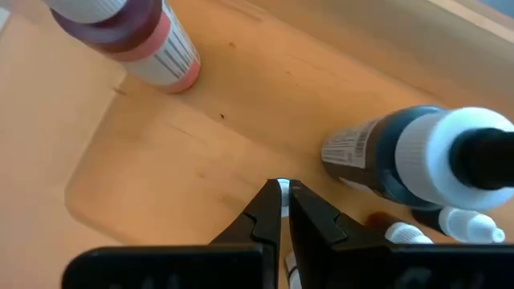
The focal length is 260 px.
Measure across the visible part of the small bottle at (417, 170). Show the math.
Real span: about 3.3 cm
Edge pixels: (417, 209), (418, 107)
Span in pixels = sqrt((418 - 417)^2 + (209 - 107)^2) = 102 px
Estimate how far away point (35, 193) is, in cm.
15.7
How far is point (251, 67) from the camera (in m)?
0.160
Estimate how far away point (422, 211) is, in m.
0.143
